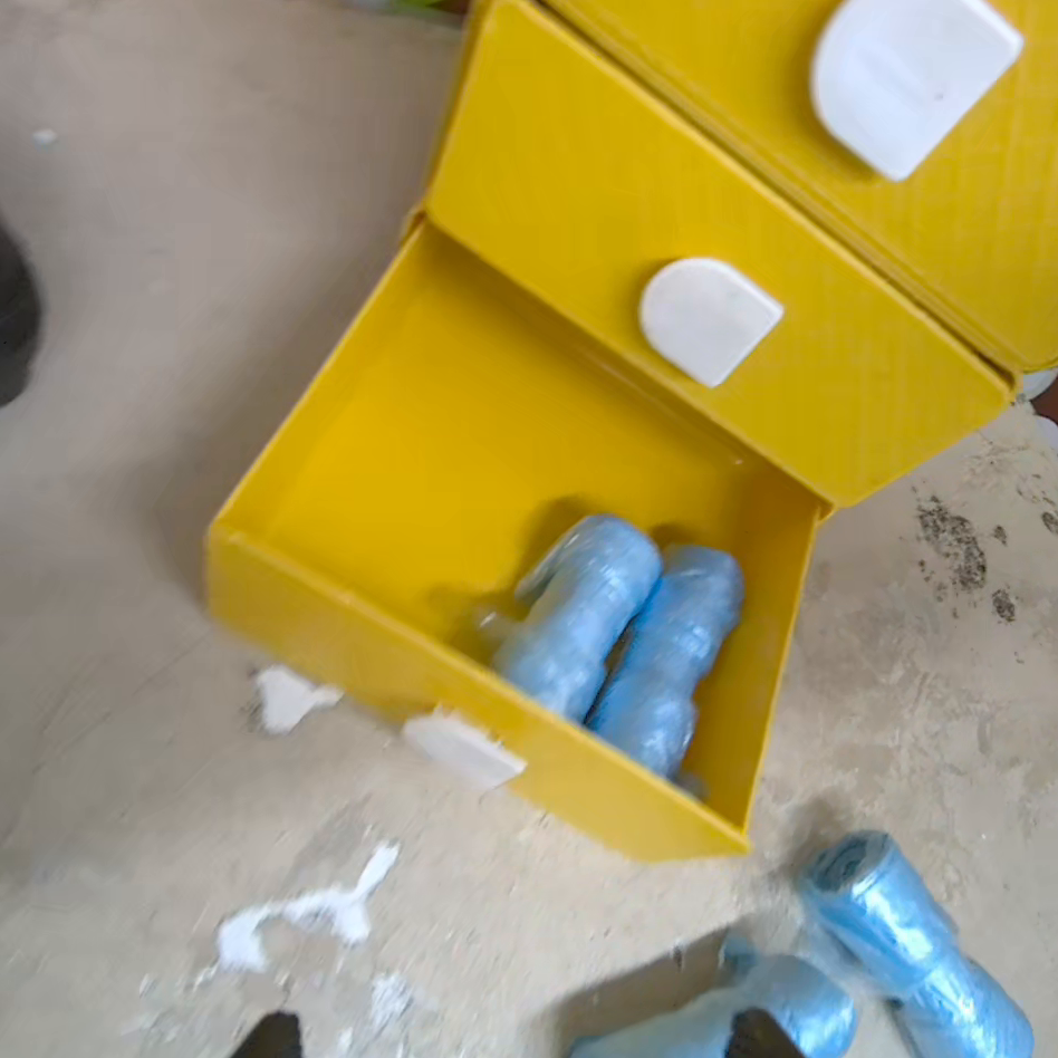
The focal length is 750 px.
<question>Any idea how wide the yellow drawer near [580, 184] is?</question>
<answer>Around 2.6 inches.</answer>
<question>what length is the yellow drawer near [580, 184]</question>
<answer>Around 7.1 inches.</answer>
